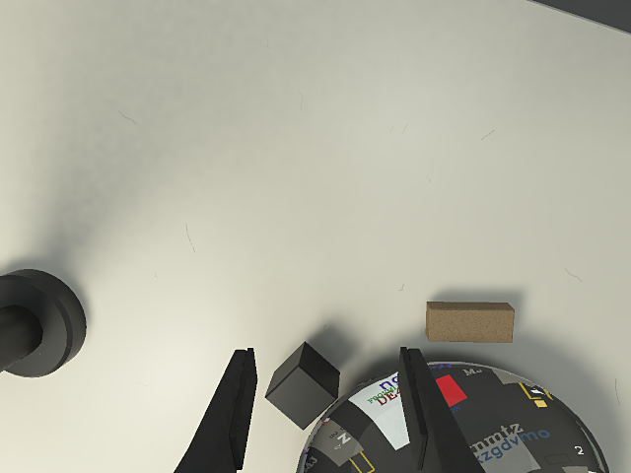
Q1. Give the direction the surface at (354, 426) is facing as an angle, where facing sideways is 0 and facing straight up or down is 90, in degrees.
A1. 69 degrees

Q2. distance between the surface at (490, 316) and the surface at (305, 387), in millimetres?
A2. 143 mm

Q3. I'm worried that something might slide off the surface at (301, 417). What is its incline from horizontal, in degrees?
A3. 0 degrees

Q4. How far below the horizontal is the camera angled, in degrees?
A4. 77 degrees

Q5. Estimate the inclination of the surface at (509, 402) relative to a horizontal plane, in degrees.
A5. 22 degrees

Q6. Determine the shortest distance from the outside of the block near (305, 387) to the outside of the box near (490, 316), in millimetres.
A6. 75 mm

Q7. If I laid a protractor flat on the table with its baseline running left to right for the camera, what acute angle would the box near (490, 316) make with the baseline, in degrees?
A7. 1 degree

